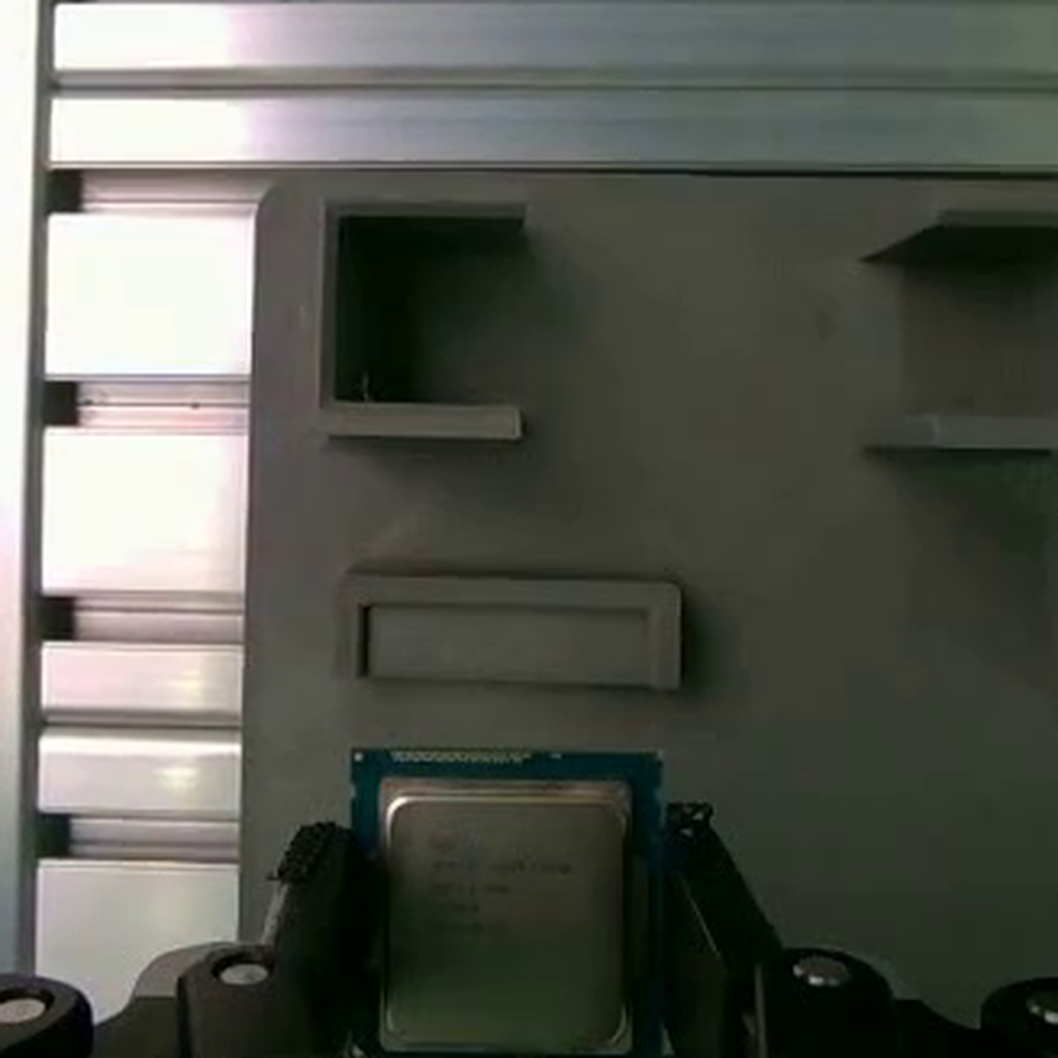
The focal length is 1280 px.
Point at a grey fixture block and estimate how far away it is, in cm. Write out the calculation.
Position in the image: (414, 630)
Opposite edges: (345, 626), (677, 635)
Size in pixels = sqrt((677 - 345)^2 + (635 - 626)^2) = 332 px
Physical size: about 5.6 cm
Depth = focal length * physical size / size in pixels = 1280 * 5.6 / 332 = 21.6 cm
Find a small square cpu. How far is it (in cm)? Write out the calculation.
Position in the image: (514, 856)
Opposite edges: (506, 753), (506, 1053)
Size in pixels = 1053 - 753 = 300 px
Physical size: about 3.2 cm
Depth = focal length * physical size / size in pixels = 1280 * 3.2 / 300 = 13.7 cm
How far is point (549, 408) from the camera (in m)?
0.227
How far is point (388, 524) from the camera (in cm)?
22.7
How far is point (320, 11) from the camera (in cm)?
24.0
